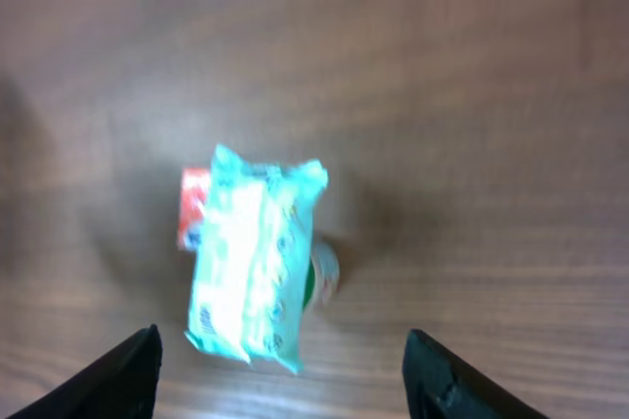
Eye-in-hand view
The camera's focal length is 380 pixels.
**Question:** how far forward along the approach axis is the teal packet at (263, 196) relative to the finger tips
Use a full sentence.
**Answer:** The fingertips would come level with the teal packet at (263, 196) after a forward move of 12.3 cm.

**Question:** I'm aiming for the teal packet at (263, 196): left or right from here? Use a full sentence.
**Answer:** Aligning the TCP with the teal packet at (263, 196) requires a shift to the left.

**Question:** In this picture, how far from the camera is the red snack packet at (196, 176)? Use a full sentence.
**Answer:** The depth of the red snack packet at (196, 176) is 34.1 cm.

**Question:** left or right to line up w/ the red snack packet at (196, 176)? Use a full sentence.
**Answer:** Horizontally, the red snack packet at (196, 176) is offset from the gripper to the left.

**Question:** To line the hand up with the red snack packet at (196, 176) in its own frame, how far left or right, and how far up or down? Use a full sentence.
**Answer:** Aligning the claw with the red snack packet at (196, 176) in the gripper's own frame takes 7.9 cm to the left and 4.4 cm down.

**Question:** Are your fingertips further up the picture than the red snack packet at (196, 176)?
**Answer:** No.

